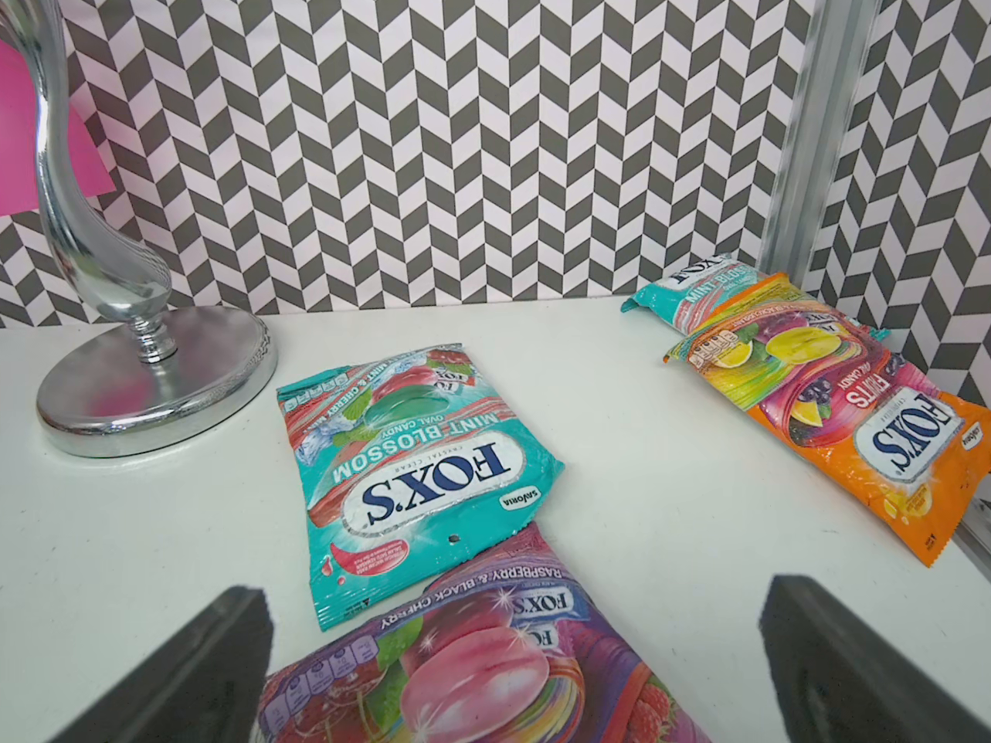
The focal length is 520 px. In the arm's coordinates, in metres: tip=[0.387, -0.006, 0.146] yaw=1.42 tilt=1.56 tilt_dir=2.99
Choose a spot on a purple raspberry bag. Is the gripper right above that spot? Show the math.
Purple raspberry bag: pixel (474, 661)
Spot straight below the gripper: below the picture
Gap right in the picture ≈ -0.010 m
Gap up in the picture ≈ 0.052 m
Picture right, in the arm's axes = (cos(yaw), sin(yaw)) = (cos(1.42), sin(1.42)) = (0.150, 0.989)
Picture up, in the arm's axes = (-sin(yaw), cos(yaw)) = (-0.989, 0.150)
Move = gap right × picture right + gap up × picture up = -0.010 × (0.150, 0.989) + 0.052 × (-0.989, 0.150) = (-0.053, -0.002) m
Target = tip + move = (0.387, -0.006) + (-0.053, -0.002) = (0.334, -0.008) m
Distance to move = √((-0.053)² + (-0.002)²) = 0.053 m
Lined up (within 0.02 m)? 0.053 ≥ 0.02, so no
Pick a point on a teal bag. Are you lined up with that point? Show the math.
Teal bag: pixel (412, 459)
Spot straight below the gripper: below the picture
Gap right in the picture ≈ -0.045 m
Gap up in the picture ≈ 0.159 m
Picture right, in the arm's axes = (cos(yaw), sin(yaw)) = (cos(1.42), sin(1.42)) = (0.150, 0.989)
Picture up, in the arm's axes = (-sin(yaw), cos(yaw)) = (-0.989, 0.150)
Move = gap right × picture right + gap up × picture up = -0.045 × (0.150, 0.989) + 0.159 × (-0.989, 0.150) = (-0.164, -0.021) m
Target = tip + move = (0.387, -0.006) + (-0.164, -0.021) = (0.223, -0.027) m
Distance to move = √((-0.164)² + (-0.021)²) = 0.165 m
Lined up (within 0.02 m)? 0.165 ≥ 0.02, so no
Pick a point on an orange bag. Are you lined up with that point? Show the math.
Orange bag: pixel (843, 405)
Spot straight below the gripper: below the picture
Gap right in the picture ≈ 0.203 m
Gap up in the picture ≈ 0.183 m
Picture right, in the arm's axes = (cos(yaw), sin(yaw)) = (cos(1.42), sin(1.42)) = (0.150, 0.989)
Picture up, in the arm's axes = (-sin(yaw), cos(yaw)) = (-0.989, 0.150)
Move = gap right × picture right + gap up × picture up = 0.203 × (0.150, 0.989) + 0.183 × (-0.989, 0.150) = (-0.151, 0.228) m
Target = tip + move = (0.387, -0.006) + (-0.151, 0.228) = (0.236, 0.222) m
Distance to move = √((-0.151)² + 0.228²) = 0.273 m
Lined up (within 0.02 m)? 0.273 ≥ 0.02, so no
